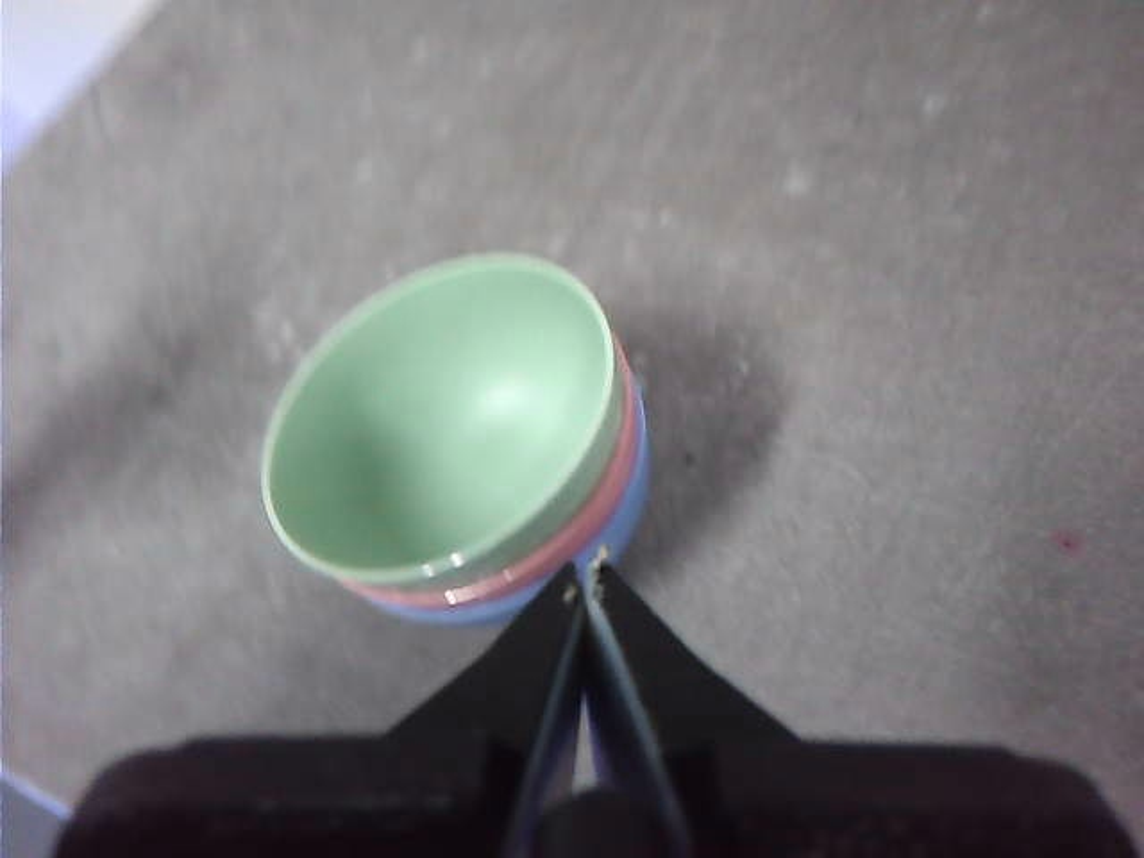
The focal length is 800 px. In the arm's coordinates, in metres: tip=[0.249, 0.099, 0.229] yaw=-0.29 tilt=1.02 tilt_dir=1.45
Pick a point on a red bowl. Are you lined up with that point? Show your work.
Red bowl: pixel (617, 469)
Going straight down, the gripper lands at: (734, 824)
Gap right in the image ≈ -0.023 m
Gap up in the image ≈ 0.107 m
Image right, in the arm's axes = (cos(yaw), sin(yaw)) = (cos(-0.29), sin(-0.29)) = (0.958, -0.286)
Image up, in the arm's axes = (-sin(yaw), cos(yaw)) = (0.286, 0.958)
Move = gap right × image right + gap up × image up = -0.023 × (0.958, -0.286) + 0.107 × (0.286, 0.958) = (0.009, 0.109) m
New position = tip + move = (0.249, 0.099) + (0.009, 0.109) = (0.258, 0.208) m
Distance to move = √(0.009² + 0.109²) = 0.109 m
Lined up (within 0.02 m)? 0.109 ≥ 0.02, so no
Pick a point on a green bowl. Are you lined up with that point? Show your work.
Green bowl: pixel (445, 415)
Going straight down, the gripper lands at: (734, 824)
Gap right in the image ≈ -0.113 m
Gap up in the image ≈ 0.173 m
Image right, in the arm's axes = (cos(yaw), sin(yaw)) = (cos(-0.29), sin(-0.29)) = (0.958, -0.286)
Image up, in the arm's axes = (-sin(yaw), cos(yaw)) = (0.286, 0.958)
Move = gap right × image right + gap up × image up = -0.113 × (0.958, -0.286) + 0.173 × (0.286, 0.958) = (-0.059, 0.198) m
New position = tip + move = (0.249, 0.099) + (-0.059, 0.198) = (0.190, 0.297) m
Distance to move = √((-0.059)² + 0.198²) = 0.207 m
Lined up (within 0.02 m)? 0.207 ≥ 0.02, so no
